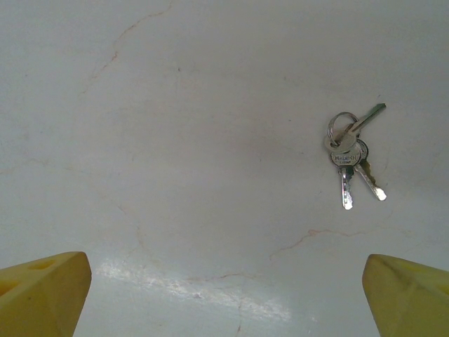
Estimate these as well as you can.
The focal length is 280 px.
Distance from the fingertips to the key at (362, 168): 10.4 centimetres.
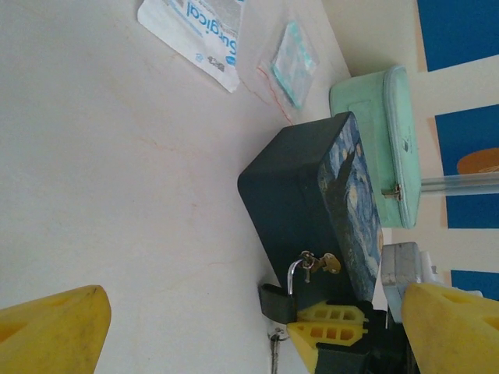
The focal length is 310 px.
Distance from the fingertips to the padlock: 17.8 centimetres.
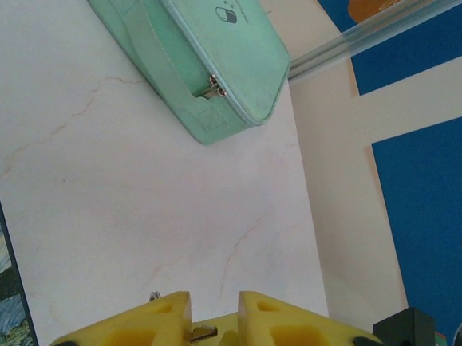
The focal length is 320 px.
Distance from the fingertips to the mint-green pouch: 30.1 centimetres.
